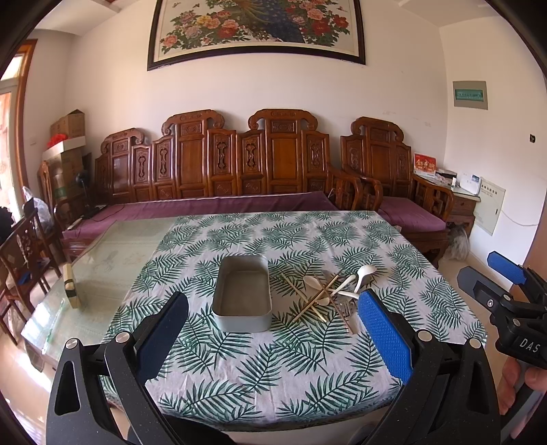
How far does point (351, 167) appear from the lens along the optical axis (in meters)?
1.51

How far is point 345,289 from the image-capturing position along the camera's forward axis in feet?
1.67

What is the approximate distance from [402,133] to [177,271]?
1.92 m

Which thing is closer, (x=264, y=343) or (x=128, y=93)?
(x=264, y=343)

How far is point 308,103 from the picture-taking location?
1384 mm

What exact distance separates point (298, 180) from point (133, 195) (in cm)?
138.2

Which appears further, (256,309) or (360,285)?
(360,285)

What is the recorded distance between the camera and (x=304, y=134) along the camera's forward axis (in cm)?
143.9

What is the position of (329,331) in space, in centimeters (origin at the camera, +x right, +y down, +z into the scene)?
(11.7, 20.5, 39.7)

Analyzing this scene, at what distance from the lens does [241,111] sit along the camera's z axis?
1395 mm

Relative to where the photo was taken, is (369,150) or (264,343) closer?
(264,343)

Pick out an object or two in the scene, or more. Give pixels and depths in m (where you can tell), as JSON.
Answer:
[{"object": "small wooden block", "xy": [71, 285]}, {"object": "leaf-print tablecloth", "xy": [259, 359], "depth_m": 0.342}, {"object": "grey rectangular metal tin", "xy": [242, 296], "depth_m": 0.490}, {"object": "carved wooden sofa", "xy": [239, 164], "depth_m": 1.480}, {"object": "wooden chair", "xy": [24, 253]}, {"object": "glass-topped table", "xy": [102, 259]}]

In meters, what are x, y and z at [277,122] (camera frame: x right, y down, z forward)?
(0.034, -0.821, 1.405)

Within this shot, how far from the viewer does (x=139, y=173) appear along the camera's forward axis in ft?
4.74

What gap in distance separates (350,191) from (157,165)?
1.44 metres

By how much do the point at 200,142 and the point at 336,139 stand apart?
1.06 meters

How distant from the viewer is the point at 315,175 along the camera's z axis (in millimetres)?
1527

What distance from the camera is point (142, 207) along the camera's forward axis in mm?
1359
